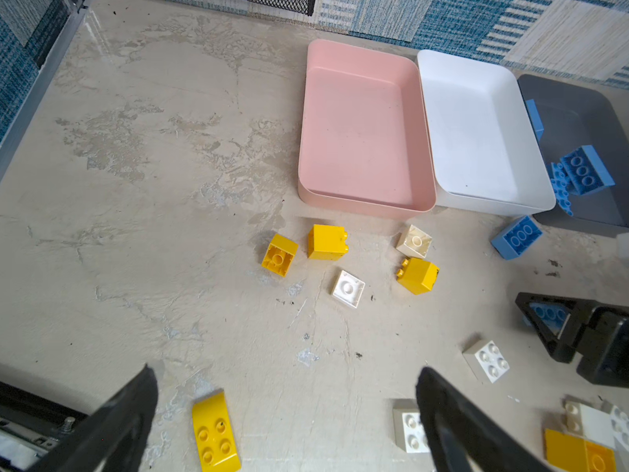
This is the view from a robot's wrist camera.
Turn the image a quarter turn counterclockwise. Which of the yellow brick at column 213, row 431 or the blue lego at column 512, row 241 would then be further left?
the blue lego
If the yellow brick at column 213, row 431 had to be moved to sit on the centre marker, should it go left or right?
right
From the camera's spot, on which side of the blue lego at column 512, row 241 should I tell someone to look for the yellow brick at column 213, row 431, right or left?
left
